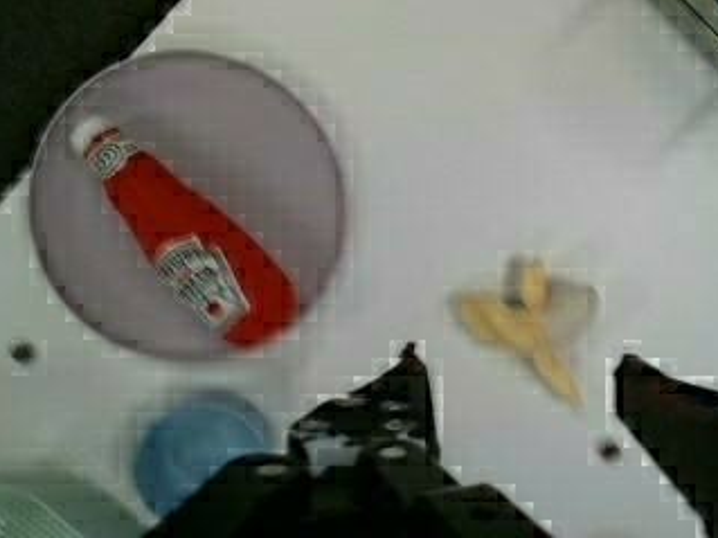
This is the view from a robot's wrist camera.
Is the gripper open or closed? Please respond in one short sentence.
The gripper is open.

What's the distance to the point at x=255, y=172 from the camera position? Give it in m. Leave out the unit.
0.570

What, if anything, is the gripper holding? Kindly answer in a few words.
Nothing at all.

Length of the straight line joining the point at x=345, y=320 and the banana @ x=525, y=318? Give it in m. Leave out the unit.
0.148

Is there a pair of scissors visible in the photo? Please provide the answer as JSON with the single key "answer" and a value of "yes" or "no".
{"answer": "no"}

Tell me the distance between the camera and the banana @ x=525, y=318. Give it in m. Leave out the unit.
0.562

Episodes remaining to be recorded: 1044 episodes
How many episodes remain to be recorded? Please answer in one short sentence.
There are 1044 episodes remaining to be recorded.

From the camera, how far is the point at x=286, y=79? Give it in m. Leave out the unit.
0.578

